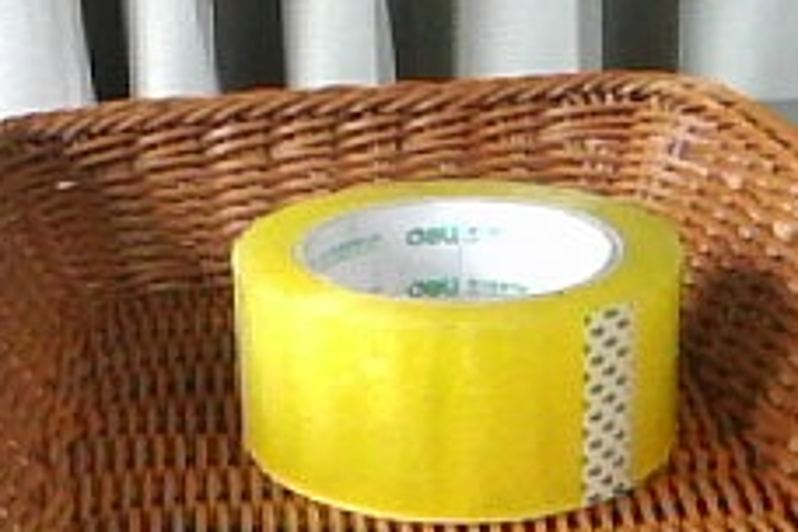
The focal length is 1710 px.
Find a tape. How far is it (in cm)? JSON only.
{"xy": [456, 351], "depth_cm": 37.5}
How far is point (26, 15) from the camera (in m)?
0.746
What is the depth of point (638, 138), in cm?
55.3
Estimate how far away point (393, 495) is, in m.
0.396
